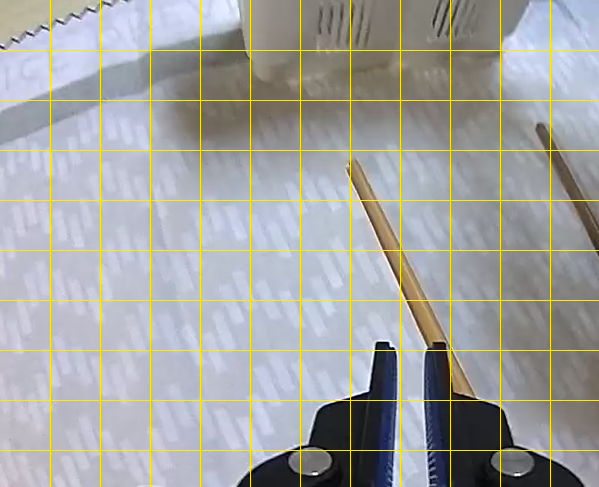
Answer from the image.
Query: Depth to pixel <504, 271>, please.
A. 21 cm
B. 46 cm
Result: A
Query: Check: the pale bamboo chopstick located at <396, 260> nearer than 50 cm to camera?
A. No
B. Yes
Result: B
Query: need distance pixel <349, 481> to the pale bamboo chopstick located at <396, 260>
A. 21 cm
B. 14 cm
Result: B
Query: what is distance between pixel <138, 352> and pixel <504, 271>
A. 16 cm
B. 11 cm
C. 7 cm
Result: A
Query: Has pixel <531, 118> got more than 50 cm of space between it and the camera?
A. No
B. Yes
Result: A
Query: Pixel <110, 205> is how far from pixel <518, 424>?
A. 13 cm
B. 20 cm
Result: B
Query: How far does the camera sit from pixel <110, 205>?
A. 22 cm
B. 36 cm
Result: A
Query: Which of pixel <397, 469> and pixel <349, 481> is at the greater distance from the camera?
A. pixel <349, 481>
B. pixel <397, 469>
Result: B
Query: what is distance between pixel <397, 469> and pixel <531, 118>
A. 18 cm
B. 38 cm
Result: A
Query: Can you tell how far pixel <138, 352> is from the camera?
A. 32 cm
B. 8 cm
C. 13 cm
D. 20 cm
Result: D
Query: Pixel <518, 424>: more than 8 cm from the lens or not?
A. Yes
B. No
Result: A
